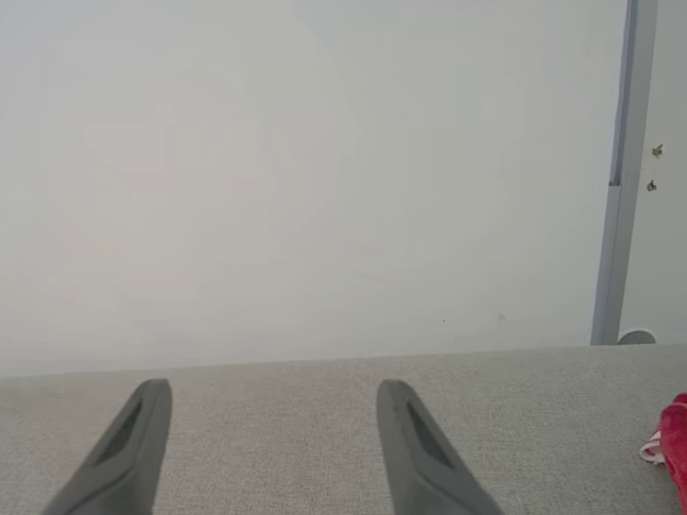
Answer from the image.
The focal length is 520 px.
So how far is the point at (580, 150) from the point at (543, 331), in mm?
That's roughly 213 millimeters.
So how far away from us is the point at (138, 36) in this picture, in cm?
52.6 centimeters from the camera.
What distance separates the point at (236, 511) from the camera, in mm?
It's 287 millimeters away.
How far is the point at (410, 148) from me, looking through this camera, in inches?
Depth: 23.3 inches.
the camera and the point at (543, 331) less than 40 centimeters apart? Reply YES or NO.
NO
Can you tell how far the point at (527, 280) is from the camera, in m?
The camera is 0.644 meters from the point at (527, 280).
